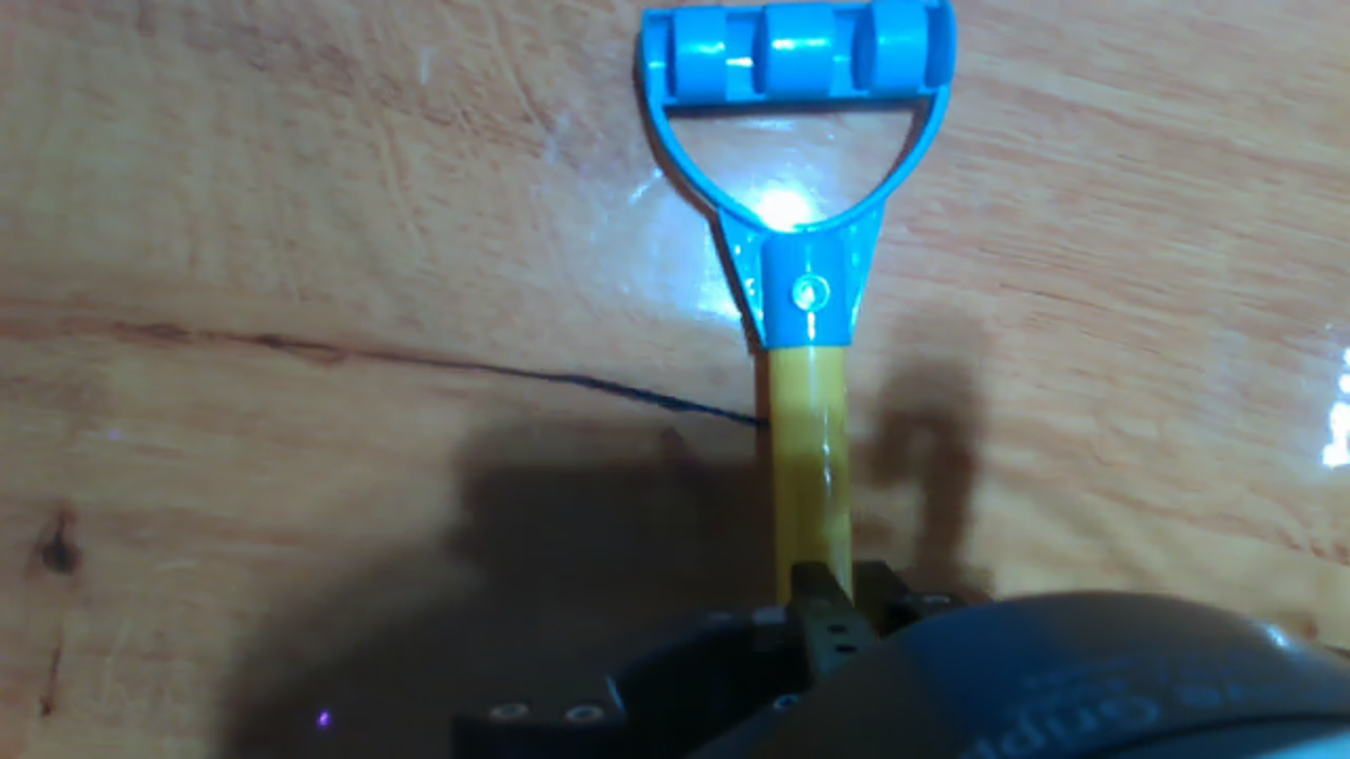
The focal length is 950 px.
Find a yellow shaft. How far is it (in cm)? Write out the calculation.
Position in the image: (808, 391)
Edge pixels: (775, 475), (849, 473)
Size in pixels = sqrt((849 - 775)**2 + (475 - 473)**2) = 74 px
Real size ~ 1.7 cm
Distance = focal length * real size / size in pixels = 950 * 1.7 / 74 = 21.8 cm
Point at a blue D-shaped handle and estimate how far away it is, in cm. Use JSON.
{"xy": [813, 53], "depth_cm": 23.1}
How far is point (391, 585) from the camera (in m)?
0.25
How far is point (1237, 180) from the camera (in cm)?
25.7
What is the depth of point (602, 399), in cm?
25.3
